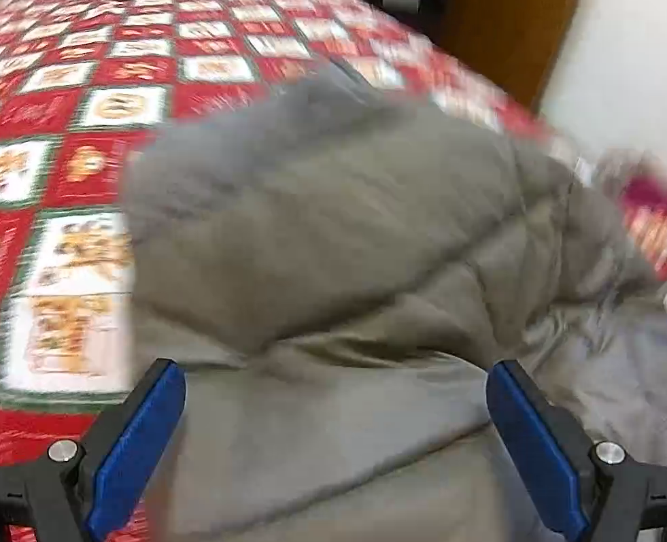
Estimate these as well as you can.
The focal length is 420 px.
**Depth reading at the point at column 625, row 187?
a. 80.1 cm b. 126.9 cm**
b

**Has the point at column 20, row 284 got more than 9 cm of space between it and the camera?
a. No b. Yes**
b

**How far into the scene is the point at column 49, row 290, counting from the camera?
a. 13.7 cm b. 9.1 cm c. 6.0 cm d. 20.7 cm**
d

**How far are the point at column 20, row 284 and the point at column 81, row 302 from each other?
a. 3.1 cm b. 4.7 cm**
b

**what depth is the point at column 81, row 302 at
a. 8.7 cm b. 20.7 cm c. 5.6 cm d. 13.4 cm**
b

